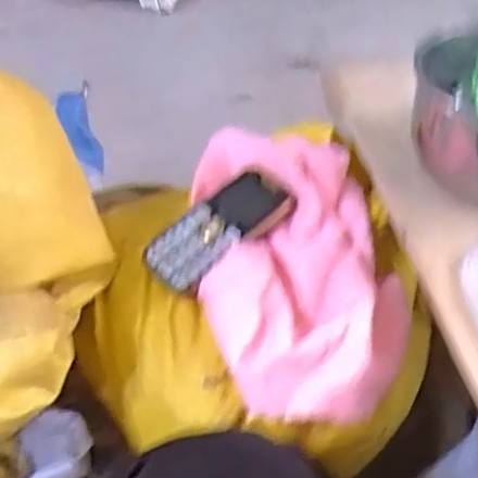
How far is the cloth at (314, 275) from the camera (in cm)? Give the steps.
Edge pixels: (233, 127), (351, 422)
True size across the line of sight ≈ 25.0 cm
Size in the image = √((351 − 233)² + (422 − 127)²) = 318 px
Focal length ≈ 660 px
Distance from the camera = focal length × true size ÷ size in the image = 660 × 25.0 ÷ 318 = 51.9 cm
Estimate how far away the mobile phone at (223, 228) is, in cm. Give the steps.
Edge pixels: (158, 277), (277, 183)
True size across the line of sight ≈ 12.2 cm
Size in the image = √((277 − 158)² + (277 − 183)²) = 152 px
Distance from the camera = focal length × true size ÷ size in the image = 660 × 12.2 ÷ 152 = 53.0 cm
